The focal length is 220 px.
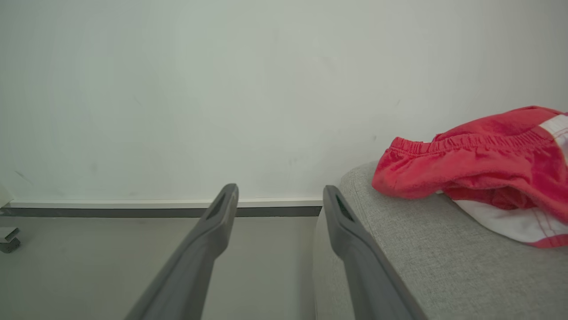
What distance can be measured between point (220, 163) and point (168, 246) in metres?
0.272

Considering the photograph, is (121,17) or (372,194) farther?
(121,17)

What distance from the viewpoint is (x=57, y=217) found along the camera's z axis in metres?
0.684

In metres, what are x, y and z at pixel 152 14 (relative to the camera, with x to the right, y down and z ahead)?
(-0.242, -0.301, 0.387)

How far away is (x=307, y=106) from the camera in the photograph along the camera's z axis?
1.567ft

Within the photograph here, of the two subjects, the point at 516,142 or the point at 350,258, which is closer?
the point at 350,258

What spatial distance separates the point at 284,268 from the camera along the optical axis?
52.6 cm

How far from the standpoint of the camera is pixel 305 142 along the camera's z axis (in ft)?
1.725

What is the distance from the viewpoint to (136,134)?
0.523 meters

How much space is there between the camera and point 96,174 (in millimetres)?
593

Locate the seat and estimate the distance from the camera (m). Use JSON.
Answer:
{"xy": [399, 258], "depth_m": 0.177}

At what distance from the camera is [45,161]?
0.572m

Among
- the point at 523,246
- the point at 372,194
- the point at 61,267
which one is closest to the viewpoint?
the point at 523,246

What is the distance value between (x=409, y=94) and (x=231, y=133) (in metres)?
0.404

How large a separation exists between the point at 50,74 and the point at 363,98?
0.686 metres

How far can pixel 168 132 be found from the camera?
20.48 inches

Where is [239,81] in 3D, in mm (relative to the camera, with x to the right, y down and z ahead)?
(-92, -200, 452)

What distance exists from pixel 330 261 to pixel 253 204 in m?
0.404
